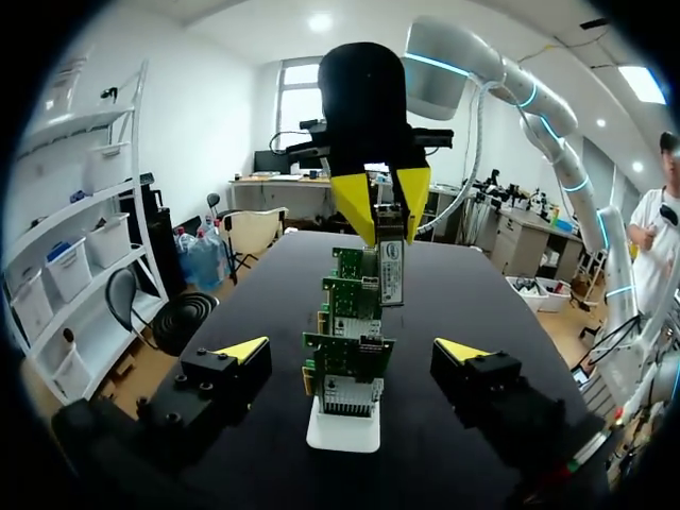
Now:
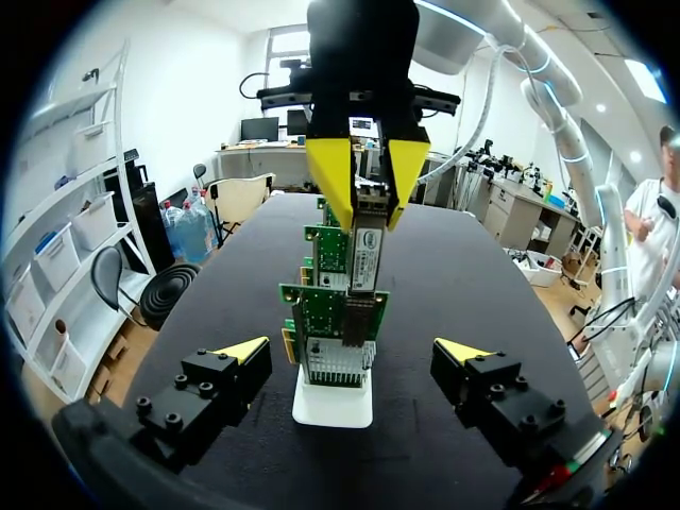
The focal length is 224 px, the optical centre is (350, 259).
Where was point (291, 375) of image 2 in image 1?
[307, 405]
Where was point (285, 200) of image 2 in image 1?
[300, 236]
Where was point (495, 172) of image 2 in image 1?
[502, 202]
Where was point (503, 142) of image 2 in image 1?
[509, 170]
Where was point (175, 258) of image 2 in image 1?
[187, 285]
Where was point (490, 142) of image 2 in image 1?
[497, 172]
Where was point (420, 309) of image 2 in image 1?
[426, 345]
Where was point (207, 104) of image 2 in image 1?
[221, 134]
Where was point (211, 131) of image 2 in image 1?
[225, 161]
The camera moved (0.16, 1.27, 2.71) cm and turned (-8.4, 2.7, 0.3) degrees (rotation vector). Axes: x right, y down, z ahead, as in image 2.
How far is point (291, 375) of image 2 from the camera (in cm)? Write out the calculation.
In image 1: (307, 405)
Lens distortion: too large to triangulate
Depth by eye ≈ 22.0 cm
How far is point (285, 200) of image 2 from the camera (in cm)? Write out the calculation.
In image 1: (300, 236)
Lens distortion: small
Without the rotation = (300, 236) rotated by (8.4, -2.7, -0.3) degrees = (287, 202)
Disparity in x = 287 - 285 = 2 px, too small to triangulate
Depth by eye ≈ 64.7 cm
